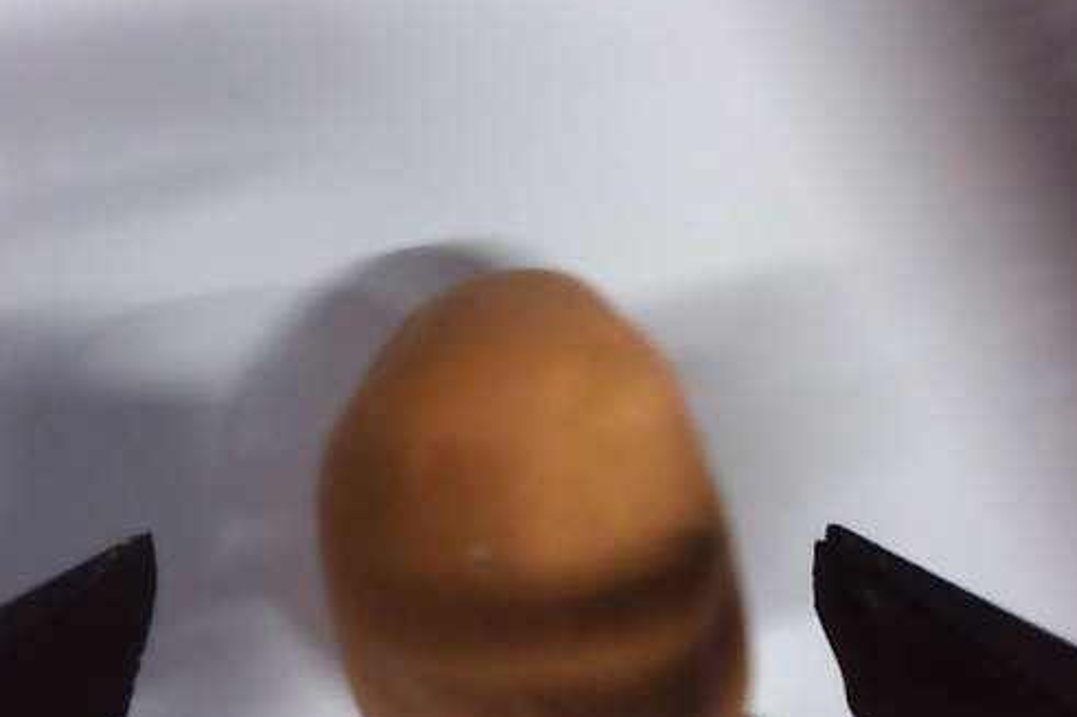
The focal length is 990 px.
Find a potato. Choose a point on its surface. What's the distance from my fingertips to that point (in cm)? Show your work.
Where the fingertips would meet: at (489, 564), depth ≈ 13.3 cm
Potato: at (529, 579), depth ≈ 12.9 cm
Ahead = object depth - fingertip depth = 12.9 - 13.3 = -0.4 cm
Right of the fingertips ≈ 0.5 cm
Down from the fingertips ≈ 0.1 cm
Distance = √(ahead² + right² + down²) = √((-0.4)² + 0.5² + 0.1²) = 0.6 cm
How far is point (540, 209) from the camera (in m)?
0.21
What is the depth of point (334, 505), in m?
0.14
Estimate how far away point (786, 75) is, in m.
0.22
